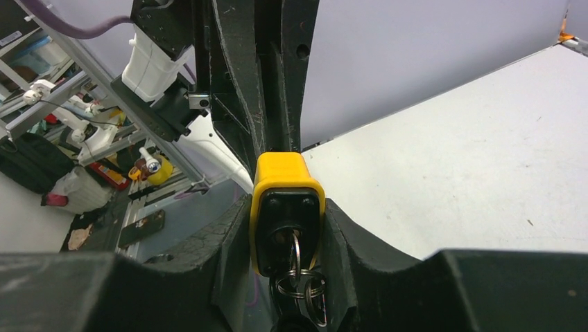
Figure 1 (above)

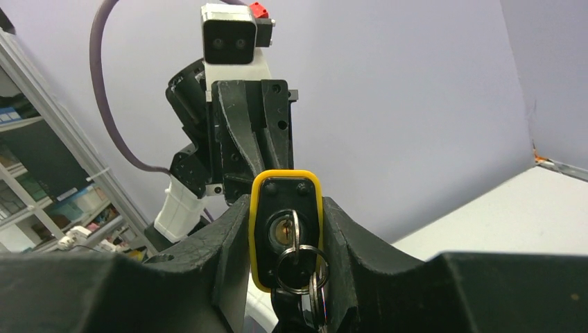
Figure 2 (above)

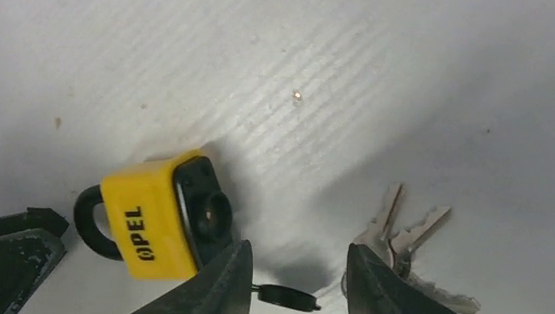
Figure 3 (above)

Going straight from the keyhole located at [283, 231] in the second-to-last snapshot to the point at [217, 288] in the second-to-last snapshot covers 5 centimeters.
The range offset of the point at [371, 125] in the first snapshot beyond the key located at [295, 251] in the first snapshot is 68 centimeters.
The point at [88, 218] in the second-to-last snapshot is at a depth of 262 centimeters.
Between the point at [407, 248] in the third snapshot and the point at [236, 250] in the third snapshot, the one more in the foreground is the point at [236, 250] in the third snapshot.
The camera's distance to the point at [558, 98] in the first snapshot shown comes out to 63 centimeters.
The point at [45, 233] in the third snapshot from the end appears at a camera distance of 221 centimeters.
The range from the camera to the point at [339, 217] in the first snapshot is 11 centimeters.
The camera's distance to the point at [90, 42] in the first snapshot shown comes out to 58 centimeters.
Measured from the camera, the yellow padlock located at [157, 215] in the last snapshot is 17 centimeters away.
